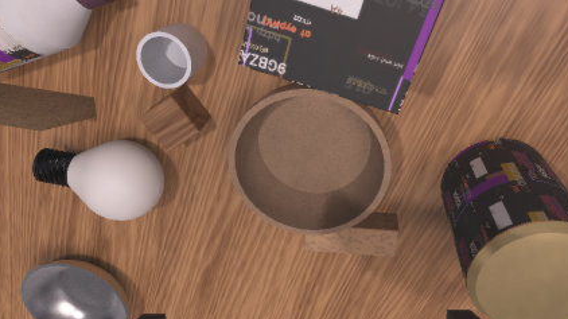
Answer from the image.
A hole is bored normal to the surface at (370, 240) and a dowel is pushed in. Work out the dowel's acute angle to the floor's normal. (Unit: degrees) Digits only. 0
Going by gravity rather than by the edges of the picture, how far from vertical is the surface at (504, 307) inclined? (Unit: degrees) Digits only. 90
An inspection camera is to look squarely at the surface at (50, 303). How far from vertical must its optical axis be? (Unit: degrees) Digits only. 51
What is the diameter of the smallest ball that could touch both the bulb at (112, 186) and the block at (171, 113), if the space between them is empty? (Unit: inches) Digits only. 0.6
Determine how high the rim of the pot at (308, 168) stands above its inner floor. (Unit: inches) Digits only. 1.5
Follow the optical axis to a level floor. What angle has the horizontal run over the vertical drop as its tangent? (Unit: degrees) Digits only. 28
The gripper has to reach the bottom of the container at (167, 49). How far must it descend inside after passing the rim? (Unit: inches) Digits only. 1.3
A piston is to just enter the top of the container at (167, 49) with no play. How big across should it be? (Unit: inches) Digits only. 1.1
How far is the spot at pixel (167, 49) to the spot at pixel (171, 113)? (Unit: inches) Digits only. 1.8
